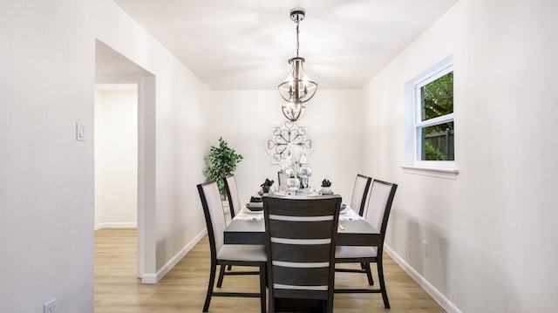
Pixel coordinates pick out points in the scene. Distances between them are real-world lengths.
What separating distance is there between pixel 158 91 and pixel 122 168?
2763mm

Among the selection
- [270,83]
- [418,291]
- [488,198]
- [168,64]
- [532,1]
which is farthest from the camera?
[270,83]

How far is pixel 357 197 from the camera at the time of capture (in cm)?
340

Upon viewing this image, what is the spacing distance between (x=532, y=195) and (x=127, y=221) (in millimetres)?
5518

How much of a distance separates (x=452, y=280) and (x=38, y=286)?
2.80 metres

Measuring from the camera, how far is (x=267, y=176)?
5.35 meters

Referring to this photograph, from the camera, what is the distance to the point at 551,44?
151 centimetres

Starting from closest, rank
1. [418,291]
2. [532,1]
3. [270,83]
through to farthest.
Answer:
1. [532,1]
2. [418,291]
3. [270,83]

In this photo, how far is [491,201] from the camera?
1.95 m

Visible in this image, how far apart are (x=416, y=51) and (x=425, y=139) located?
0.92 m

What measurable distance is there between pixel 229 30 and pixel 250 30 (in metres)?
0.20

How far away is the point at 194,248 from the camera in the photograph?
13.7ft

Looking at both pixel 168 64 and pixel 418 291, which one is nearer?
pixel 418 291

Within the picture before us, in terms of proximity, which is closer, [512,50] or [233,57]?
[512,50]

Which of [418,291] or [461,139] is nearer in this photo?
[461,139]

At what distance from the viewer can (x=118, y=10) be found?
2391 millimetres

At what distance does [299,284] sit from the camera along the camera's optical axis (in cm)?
190

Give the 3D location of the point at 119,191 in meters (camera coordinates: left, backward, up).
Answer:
(2.80, -5.30, -0.61)

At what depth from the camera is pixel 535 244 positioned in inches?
63.1

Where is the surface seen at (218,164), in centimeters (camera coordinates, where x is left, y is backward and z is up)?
(99, -495, -13)

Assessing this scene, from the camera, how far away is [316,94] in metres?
5.34

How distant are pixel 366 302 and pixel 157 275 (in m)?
2.04

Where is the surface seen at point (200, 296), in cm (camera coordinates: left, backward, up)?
(70, -272, -127)
